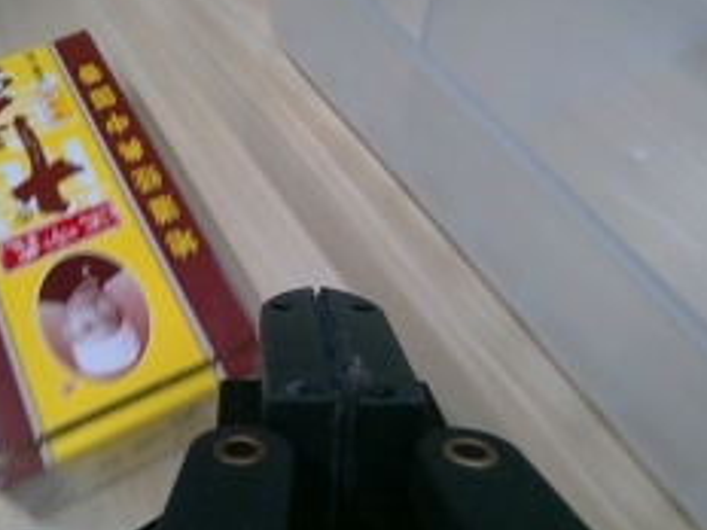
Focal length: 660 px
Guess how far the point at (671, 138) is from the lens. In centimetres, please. 20.6 cm
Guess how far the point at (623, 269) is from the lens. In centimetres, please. 12.4 cm
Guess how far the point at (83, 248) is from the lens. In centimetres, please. 14.1 cm
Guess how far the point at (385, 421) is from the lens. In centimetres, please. 7.3 cm
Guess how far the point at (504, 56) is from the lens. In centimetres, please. 17.8 cm
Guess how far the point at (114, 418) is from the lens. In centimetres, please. 12.2 cm
